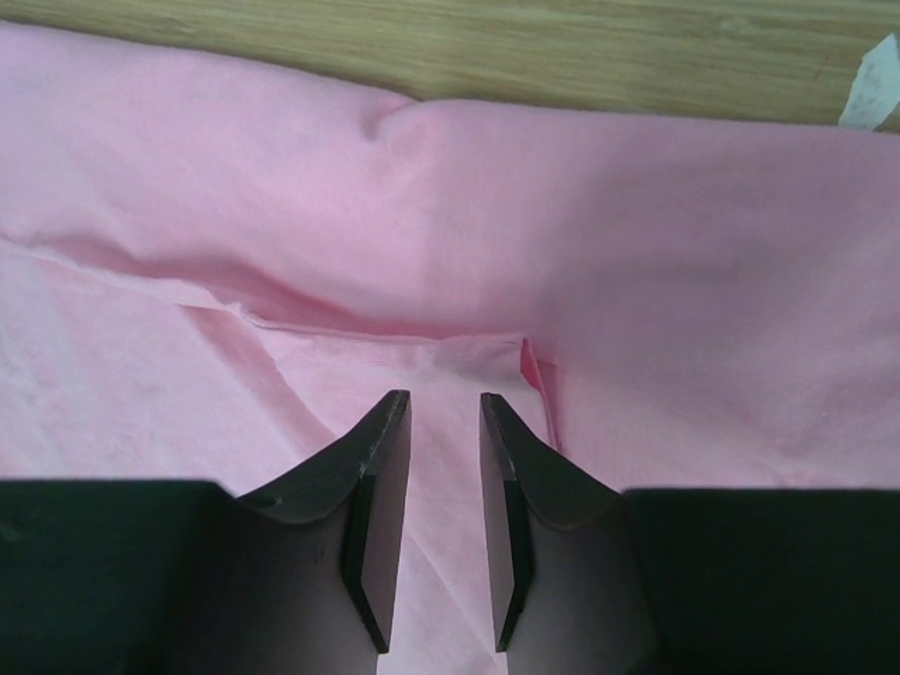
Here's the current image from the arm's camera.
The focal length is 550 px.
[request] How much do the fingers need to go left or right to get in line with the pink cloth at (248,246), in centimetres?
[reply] 8 cm to the left
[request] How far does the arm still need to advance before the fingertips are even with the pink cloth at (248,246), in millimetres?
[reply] ~87 mm
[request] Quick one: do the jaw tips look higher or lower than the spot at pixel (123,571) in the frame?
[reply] higher
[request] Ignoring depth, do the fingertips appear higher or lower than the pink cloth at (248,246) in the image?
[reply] lower
